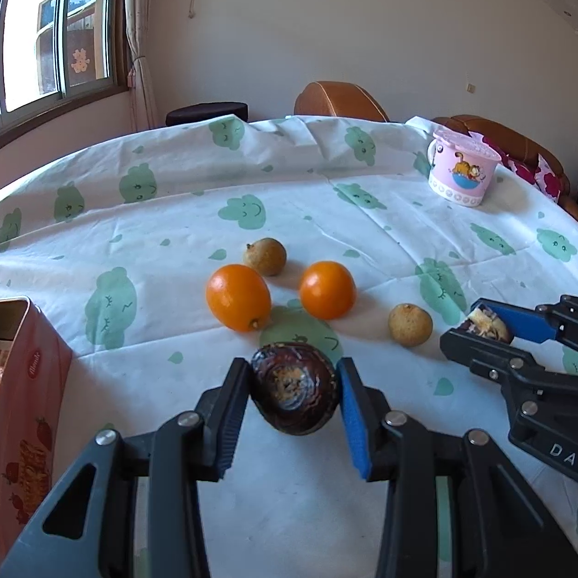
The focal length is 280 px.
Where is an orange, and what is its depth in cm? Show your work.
Position in the image: (237, 294)
Edge pixels: (238, 264), (238, 331)
Apparent size = 331 − 264 = 67 px
True size ≈ 3.6 cm
Distance = focal length × true size ÷ apparent size = 280 × 3.6 ÷ 67 = 15.0 cm
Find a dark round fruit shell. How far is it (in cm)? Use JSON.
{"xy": [296, 387], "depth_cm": 10.6}
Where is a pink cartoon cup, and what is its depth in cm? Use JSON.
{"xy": [462, 163], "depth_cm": 27.9}
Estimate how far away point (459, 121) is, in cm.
181.1
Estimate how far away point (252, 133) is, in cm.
29.5
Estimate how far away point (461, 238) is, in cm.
25.5
